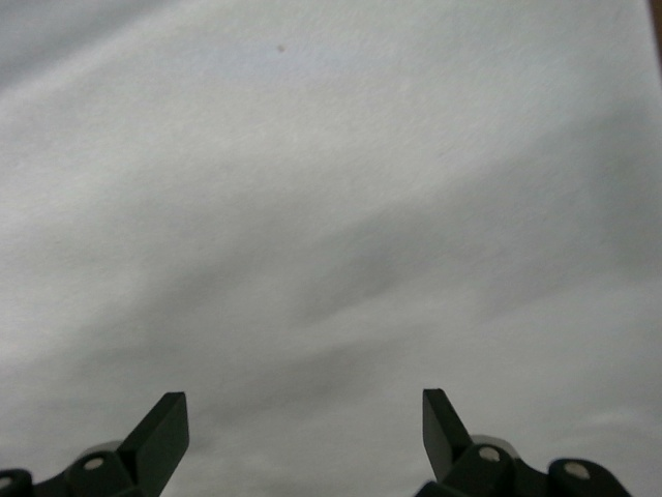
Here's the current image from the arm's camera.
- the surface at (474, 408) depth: 8.9 inches
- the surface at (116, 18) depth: 6.8 inches
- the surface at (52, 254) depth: 7.9 inches
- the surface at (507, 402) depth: 8.8 inches
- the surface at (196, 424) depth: 9.0 inches
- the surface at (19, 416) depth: 8.9 inches
